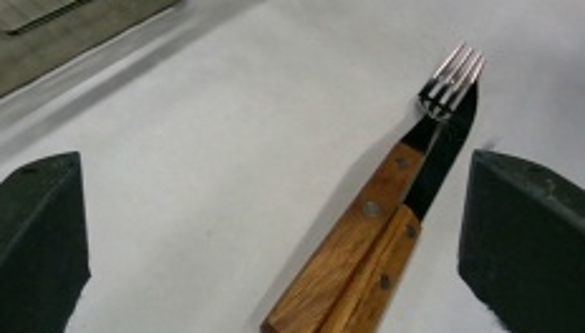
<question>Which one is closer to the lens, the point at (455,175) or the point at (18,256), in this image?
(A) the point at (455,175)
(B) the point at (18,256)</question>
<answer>(B) the point at (18,256)</answer>
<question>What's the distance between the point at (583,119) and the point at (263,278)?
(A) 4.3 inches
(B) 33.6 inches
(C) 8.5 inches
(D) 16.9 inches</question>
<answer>(C) 8.5 inches</answer>
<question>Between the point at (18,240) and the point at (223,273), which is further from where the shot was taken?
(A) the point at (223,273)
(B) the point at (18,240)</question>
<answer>(A) the point at (223,273)</answer>
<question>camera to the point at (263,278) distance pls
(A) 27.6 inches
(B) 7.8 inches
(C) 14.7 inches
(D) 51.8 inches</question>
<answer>(B) 7.8 inches</answer>
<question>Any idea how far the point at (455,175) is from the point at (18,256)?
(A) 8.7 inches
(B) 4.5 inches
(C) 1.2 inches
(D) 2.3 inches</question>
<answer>(A) 8.7 inches</answer>
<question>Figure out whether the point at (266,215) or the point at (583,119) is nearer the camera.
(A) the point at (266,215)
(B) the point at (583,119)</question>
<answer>(A) the point at (266,215)</answer>
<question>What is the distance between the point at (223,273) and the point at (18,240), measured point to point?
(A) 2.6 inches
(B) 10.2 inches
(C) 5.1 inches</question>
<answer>(C) 5.1 inches</answer>
